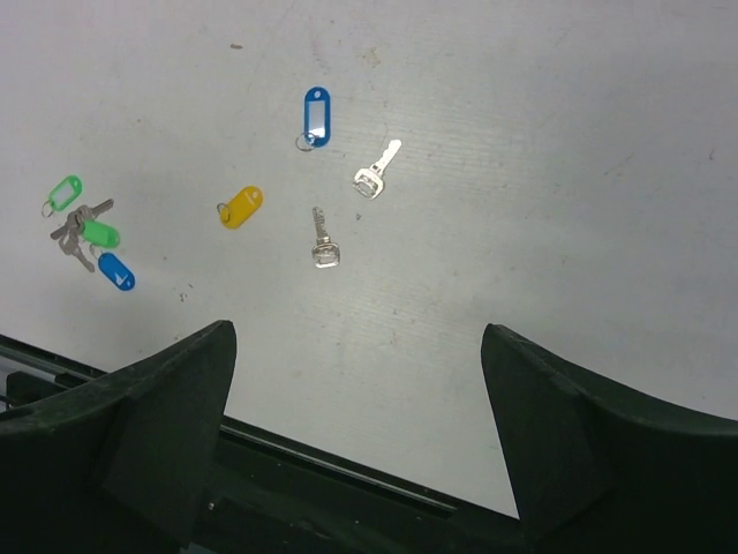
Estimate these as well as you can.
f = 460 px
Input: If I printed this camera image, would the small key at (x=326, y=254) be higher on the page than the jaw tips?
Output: Yes.
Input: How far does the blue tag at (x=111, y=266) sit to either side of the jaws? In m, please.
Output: Should be 0.261 metres to the left.
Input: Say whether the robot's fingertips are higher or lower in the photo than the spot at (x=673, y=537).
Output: The robot's fingertips are higher in the photo.
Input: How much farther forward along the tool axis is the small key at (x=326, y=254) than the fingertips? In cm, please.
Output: About 18.8 centimetres, forward only.
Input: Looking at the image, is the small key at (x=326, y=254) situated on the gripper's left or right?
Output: Left, I think.
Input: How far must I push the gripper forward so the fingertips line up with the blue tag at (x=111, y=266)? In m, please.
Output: Around 0.227 metres forward.
